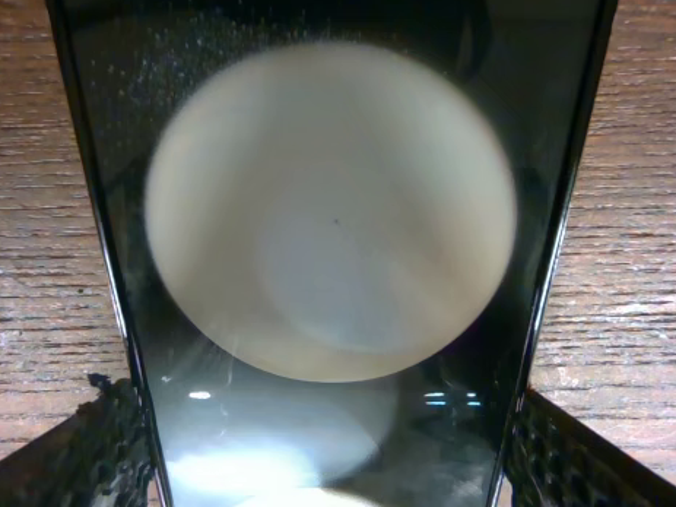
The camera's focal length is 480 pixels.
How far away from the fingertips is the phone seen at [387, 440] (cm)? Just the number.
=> 1.2
